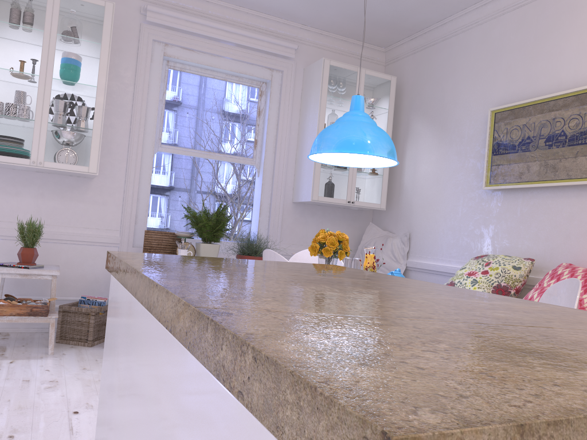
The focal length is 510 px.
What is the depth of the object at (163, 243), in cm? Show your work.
Opposite edges: (144, 236), (180, 240)
Physical span ≈ 28.9 cm
Span in pixels = √((180 − 144)² + (240 − 236)²) = 36 px
Depth = focal length × physical span ÷ span in pixels = 510 × 28.9 ÷ 36 = 409.4 cm
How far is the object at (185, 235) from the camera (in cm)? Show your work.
Opposite edges: (175, 234), (194, 235)
Physical span ≈ 15.5 cm
Span in pixels = √((194 − 175)² + (235 − 234)²) = 19 px
Depth = focal length × physical span ÷ span in pixels = 510 × 15.5 ÷ 19 = 416.1 cm
